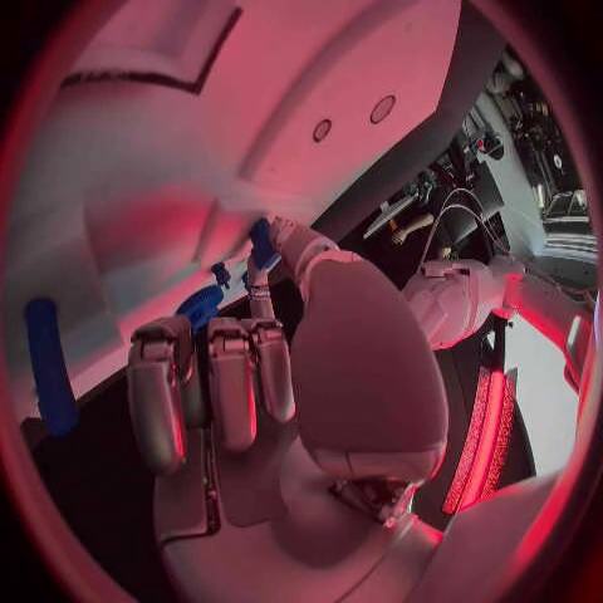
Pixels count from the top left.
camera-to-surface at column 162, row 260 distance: 0.086 meters
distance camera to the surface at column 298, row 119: 0.060 meters
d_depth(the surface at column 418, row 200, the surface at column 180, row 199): 1.004 meters
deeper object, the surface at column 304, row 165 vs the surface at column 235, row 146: the surface at column 304, row 165
